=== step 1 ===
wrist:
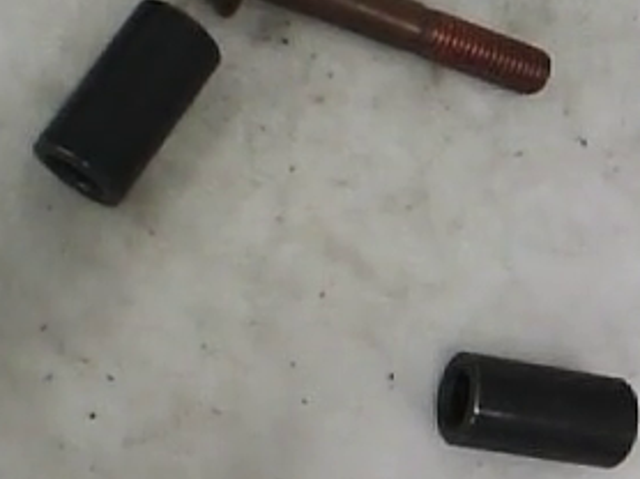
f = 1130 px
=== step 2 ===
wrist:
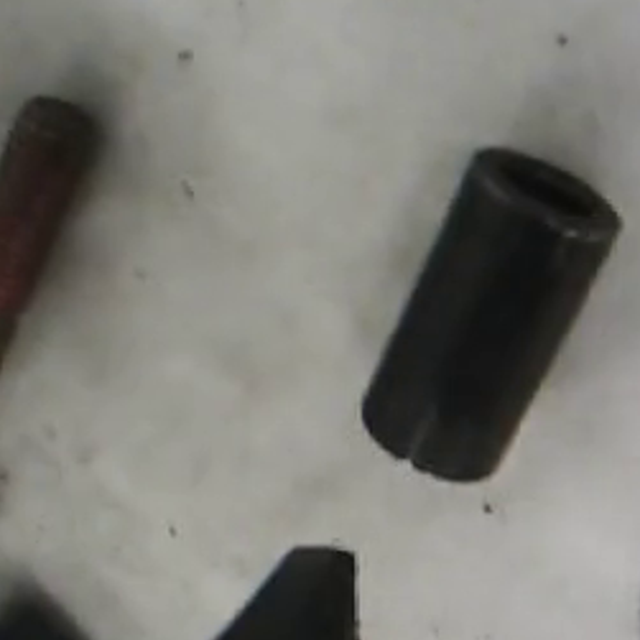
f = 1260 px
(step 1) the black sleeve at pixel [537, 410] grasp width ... 1.7 cm.
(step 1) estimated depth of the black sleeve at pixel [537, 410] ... 20.5 cm.
